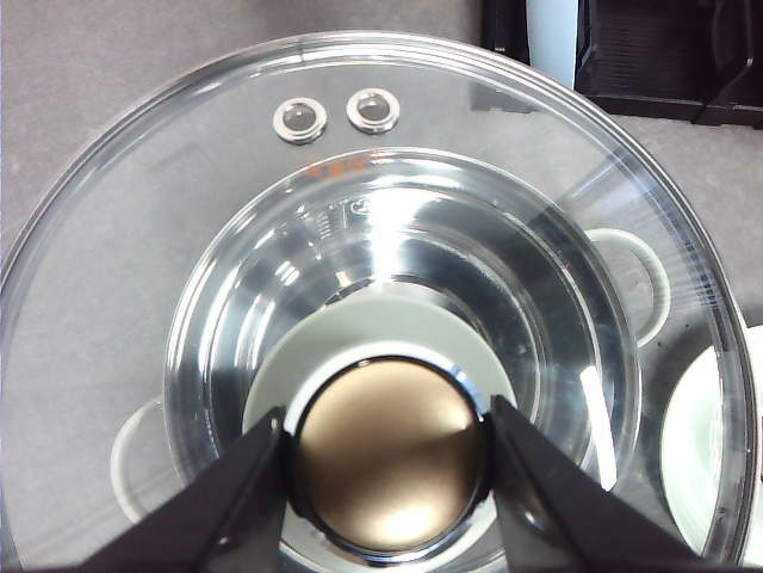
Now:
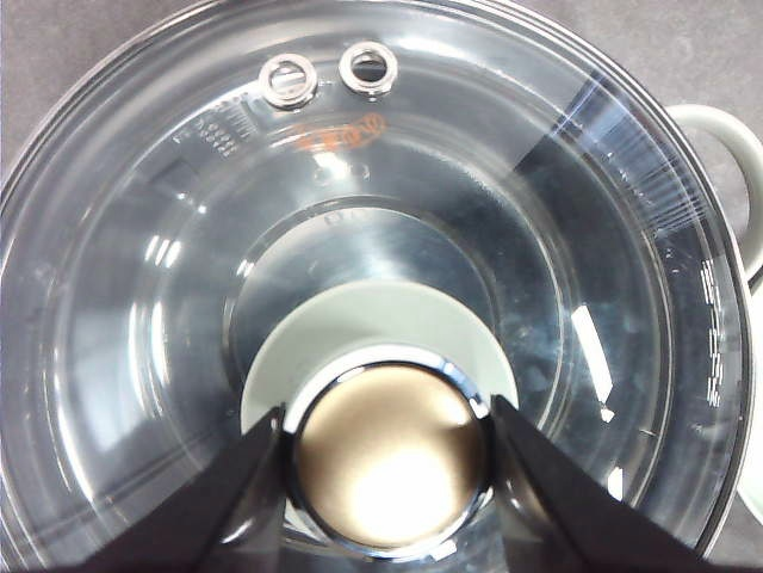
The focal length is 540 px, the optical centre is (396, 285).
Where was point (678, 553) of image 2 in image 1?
on the gripper
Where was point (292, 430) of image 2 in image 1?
moved
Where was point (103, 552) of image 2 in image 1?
on the gripper
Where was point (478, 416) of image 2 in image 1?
moved
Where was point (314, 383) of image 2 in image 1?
moved
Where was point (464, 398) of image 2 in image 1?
moved
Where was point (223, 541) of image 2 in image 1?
on the gripper
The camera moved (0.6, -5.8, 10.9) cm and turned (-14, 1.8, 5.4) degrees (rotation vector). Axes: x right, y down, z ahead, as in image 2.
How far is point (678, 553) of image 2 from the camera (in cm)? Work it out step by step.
Same point in image 1: it moves with the camera, so can't triangulate
Estimated depth ≈ 7.2 cm
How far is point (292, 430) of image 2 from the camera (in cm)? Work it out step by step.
Same point in image 1: it moved, so can't triangulate
Estimated depth ≈ 11.2 cm
